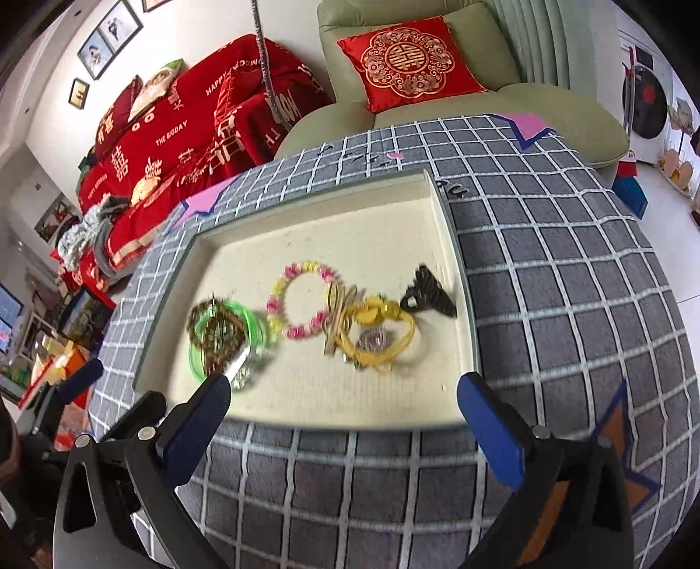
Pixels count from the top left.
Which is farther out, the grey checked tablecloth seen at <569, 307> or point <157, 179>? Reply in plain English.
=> Of the two, the grey checked tablecloth seen at <569, 307> and point <157, 179>, the farther is point <157, 179>.
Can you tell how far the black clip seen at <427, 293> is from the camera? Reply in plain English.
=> Judging by eye, the black clip seen at <427, 293> is 6.5 inches from the camera.
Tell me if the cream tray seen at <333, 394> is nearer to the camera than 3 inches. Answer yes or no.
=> no
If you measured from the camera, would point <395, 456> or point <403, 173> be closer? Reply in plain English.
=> In the depth comparison of point <395, 456> and point <403, 173>, the closer one is point <395, 456>.
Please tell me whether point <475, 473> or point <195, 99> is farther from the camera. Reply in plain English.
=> In this photo, of point <475, 473> and point <195, 99>, the more distant one is point <195, 99>.
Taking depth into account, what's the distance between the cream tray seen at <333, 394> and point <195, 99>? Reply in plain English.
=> Going straight from the cream tray seen at <333, 394> to point <195, 99> covers 67.0 inches.
